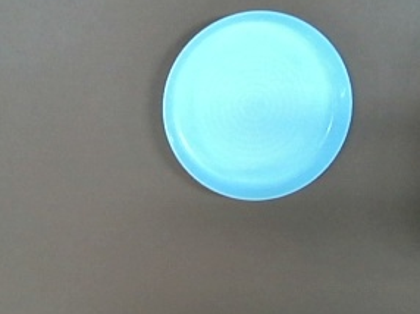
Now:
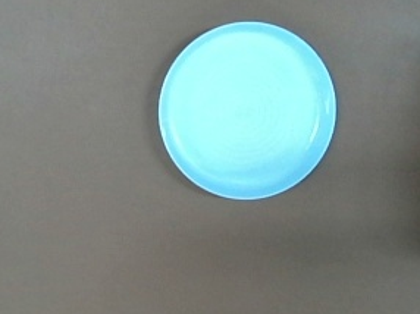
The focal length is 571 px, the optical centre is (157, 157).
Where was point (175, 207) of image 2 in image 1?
[180, 206]
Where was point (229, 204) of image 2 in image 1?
[237, 204]
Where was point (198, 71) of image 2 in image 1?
[205, 63]
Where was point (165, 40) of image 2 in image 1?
[169, 29]
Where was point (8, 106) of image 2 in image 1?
[3, 100]
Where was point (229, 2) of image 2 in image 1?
out of view
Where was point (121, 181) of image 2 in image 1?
[123, 179]
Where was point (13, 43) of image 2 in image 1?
[8, 33]
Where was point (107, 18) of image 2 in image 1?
[108, 6]
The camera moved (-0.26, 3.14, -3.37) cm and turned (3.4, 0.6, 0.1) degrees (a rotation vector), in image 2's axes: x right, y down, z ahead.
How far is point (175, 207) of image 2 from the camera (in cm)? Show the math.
Same point in image 1: (180, 206)
Lens distortion: small
With the camera's turn undone = (180, 206) rotated by (-3.4, -0.6, -0.1) degrees = (174, 240)
Disparity in y = 240 - 207 = 33 px
Pixels from centre = 240 - 157 = 83 px
Depth = (focal length * move down - pixels from centre * move ahead) / disparity = (571 * 3.14 - 83 * (-3.37)) / 33 = (1792.94 - (-279.71)) / 33 = 2072.65 / 33 = 62.8 cm
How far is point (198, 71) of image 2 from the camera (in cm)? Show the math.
Same point in image 1: (205, 63)
Lens distortion: small
With the camera's turn undone = (205, 63) rotated by (-3.4, -0.6, -0.1) degrees = (198, 97)
Disparity in y = 97 - 71 = 26 px
Pixels from centre = 97 - 157 = -60 px
Depth = (focal length * move down - pixels from centre * move ahead) / disparity = (571 * 3.14 - (-60) * (-3.37)) / 26 = (1792.94 - 202.2) / 26 = 1590.74 / 26 = 61.2 cm
